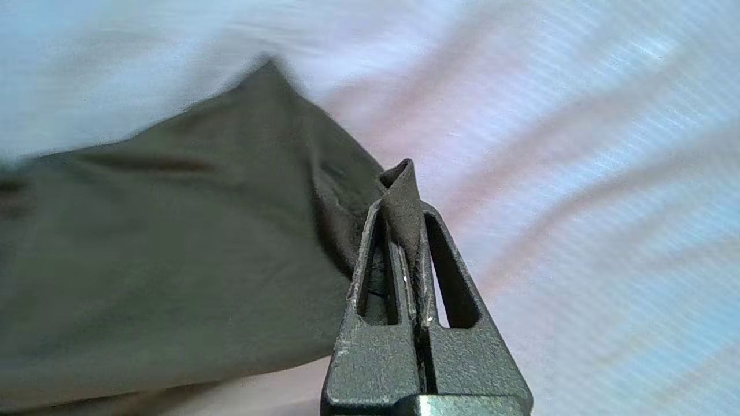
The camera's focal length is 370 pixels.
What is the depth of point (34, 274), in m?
0.180
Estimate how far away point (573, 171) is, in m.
0.232
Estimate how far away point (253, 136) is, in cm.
19.5
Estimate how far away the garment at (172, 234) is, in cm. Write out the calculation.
True span ≈ 13.3 cm
Edges: (141, 133), (218, 380)
Span in the image = √((218 − 141)² + (380 − 133)²) = 259 px
Distance from the camera = focal length × true span / span in the image = 370 × 13.3 / 259 = 19.0 cm
